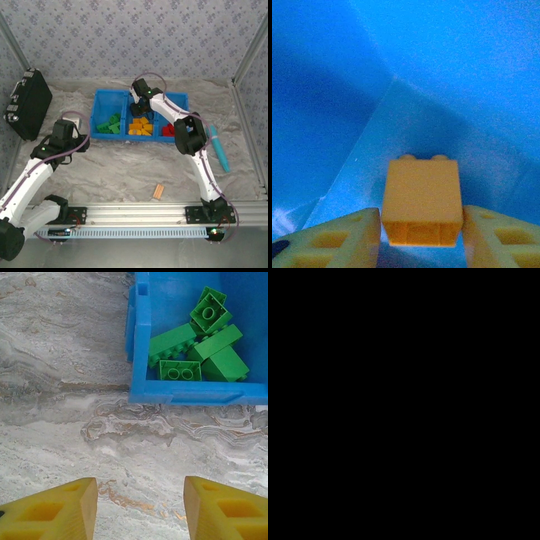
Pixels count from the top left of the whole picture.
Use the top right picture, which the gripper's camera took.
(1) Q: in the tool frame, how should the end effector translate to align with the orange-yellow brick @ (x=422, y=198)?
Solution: Right: 0 millimetres and up: 11 millimetres.
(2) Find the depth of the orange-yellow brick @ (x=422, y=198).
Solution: 88 millimetres.
